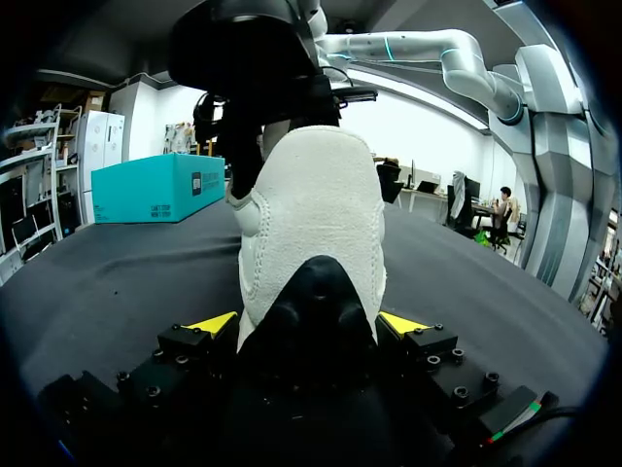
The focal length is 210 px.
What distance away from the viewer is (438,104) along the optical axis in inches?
102.45

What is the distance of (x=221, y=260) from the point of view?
22.3cm

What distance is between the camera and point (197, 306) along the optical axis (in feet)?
0.459

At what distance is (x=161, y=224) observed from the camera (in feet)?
1.102

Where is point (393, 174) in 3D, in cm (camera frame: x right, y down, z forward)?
(86.1, -65.5, 192.5)

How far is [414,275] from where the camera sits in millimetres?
216

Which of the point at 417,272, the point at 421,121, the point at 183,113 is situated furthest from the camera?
the point at 421,121

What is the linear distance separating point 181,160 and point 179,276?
0.289m

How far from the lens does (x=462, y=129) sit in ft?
9.776

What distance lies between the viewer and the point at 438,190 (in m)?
3.180

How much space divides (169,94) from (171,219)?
152.79 inches

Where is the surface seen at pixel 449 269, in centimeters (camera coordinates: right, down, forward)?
(19.3, 4.2, 23.4)

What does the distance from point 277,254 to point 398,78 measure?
12.031 ft

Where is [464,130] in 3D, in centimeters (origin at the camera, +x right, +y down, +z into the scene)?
(328.1, -227.9, 298.6)

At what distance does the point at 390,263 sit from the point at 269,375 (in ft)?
0.696

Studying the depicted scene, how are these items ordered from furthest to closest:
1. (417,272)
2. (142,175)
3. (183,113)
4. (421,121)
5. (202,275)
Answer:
1. (421,121)
2. (183,113)
3. (142,175)
4. (417,272)
5. (202,275)

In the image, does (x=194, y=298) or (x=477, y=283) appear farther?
(x=477, y=283)

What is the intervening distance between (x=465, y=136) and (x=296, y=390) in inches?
195.62

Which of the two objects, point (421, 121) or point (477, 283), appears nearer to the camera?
point (477, 283)

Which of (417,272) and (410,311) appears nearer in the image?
(410,311)

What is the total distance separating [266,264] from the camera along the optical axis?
8.6cm

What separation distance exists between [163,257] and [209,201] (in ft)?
1.184

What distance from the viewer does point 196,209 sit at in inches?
17.52
